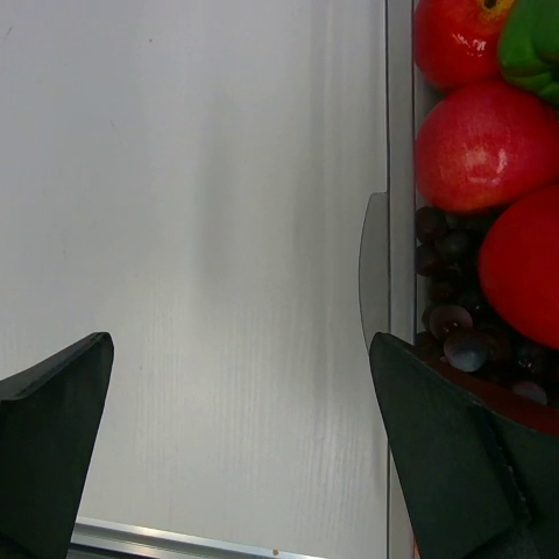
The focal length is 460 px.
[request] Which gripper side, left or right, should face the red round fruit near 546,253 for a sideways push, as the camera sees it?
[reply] right
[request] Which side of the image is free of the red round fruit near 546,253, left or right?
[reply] left
